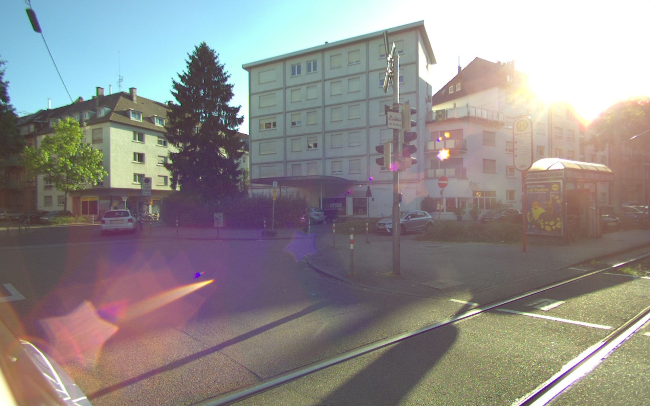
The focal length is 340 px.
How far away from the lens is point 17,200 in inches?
2004

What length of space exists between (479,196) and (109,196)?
1753 inches

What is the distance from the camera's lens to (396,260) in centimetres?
923

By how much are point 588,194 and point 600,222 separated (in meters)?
1.24

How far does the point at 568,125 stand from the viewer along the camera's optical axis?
45.8 metres

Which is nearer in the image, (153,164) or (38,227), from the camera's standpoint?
(38,227)

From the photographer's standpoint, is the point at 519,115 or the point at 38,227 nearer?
the point at 519,115

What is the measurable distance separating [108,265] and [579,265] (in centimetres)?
1275

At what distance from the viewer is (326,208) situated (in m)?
33.6

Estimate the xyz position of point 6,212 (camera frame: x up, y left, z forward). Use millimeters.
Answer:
(-1606, 50245, 54234)

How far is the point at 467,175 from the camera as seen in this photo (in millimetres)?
35100

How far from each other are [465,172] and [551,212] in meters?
25.0

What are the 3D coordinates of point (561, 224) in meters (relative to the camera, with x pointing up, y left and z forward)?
(-0.75, -8.03, 11.24)

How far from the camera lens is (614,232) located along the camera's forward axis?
604 inches

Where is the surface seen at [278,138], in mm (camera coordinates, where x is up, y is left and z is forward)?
(7493, 5104, 41116)

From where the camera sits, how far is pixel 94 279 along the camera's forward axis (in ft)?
26.2

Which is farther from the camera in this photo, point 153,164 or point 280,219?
point 153,164

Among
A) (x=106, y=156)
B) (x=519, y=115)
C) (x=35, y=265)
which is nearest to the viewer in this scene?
(x=519, y=115)

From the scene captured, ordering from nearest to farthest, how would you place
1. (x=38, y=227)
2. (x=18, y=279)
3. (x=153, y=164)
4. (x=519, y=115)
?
(x=18, y=279)
(x=519, y=115)
(x=38, y=227)
(x=153, y=164)

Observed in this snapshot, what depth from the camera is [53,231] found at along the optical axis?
121 ft

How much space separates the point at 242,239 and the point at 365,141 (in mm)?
20275

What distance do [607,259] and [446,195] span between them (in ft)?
87.6

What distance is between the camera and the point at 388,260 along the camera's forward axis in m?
9.36
